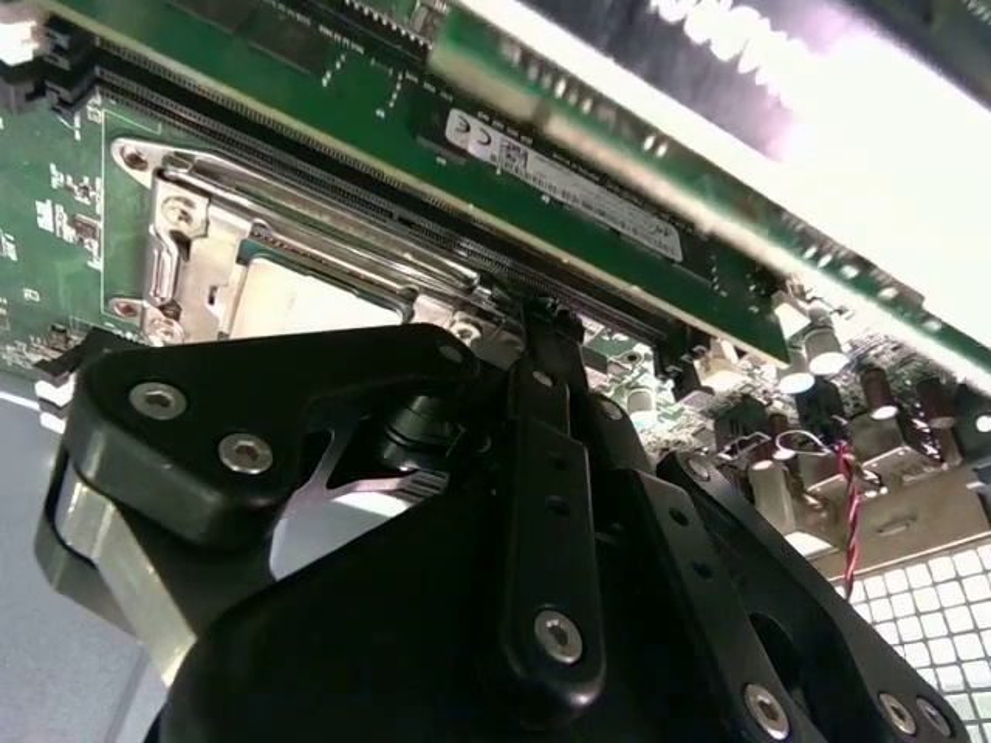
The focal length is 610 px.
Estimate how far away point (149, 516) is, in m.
0.069
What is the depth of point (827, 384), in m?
0.163
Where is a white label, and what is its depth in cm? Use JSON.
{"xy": [480, 140], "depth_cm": 9.9}
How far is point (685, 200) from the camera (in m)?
0.042
